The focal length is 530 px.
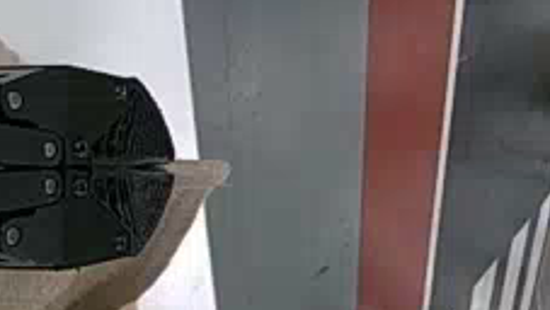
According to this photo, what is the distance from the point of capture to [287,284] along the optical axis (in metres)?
2.152

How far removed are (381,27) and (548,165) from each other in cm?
399.6

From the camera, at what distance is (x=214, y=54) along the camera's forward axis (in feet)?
5.198

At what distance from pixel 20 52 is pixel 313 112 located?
163.6 cm

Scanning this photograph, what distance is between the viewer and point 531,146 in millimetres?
4531

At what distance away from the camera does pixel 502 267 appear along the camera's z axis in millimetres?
4850

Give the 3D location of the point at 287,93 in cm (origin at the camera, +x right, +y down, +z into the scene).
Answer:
(4.9, -21.7, 186.6)

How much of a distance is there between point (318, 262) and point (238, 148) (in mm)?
798

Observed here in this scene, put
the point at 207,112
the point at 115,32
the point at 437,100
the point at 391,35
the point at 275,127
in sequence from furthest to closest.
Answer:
1. the point at 437,100
2. the point at 391,35
3. the point at 275,127
4. the point at 207,112
5. the point at 115,32

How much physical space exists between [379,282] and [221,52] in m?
1.754

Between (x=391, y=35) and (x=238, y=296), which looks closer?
(x=238, y=296)

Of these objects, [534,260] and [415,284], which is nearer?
[415,284]

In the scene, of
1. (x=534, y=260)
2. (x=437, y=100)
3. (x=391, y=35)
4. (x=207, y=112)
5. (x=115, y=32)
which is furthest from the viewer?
(x=534, y=260)

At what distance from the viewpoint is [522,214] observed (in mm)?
4883

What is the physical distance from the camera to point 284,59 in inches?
71.54

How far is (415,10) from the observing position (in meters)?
2.400

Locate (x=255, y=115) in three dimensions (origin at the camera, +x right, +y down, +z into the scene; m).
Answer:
(-0.057, -0.132, 1.774)

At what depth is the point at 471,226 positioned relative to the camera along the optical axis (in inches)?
150.51

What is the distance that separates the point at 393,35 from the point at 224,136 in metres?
1.050

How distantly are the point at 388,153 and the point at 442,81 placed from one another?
0.595 metres

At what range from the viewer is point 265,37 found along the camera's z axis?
1.719 m

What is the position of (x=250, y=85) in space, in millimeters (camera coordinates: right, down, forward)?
(-71, -222, 1724)

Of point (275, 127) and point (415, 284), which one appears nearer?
point (275, 127)
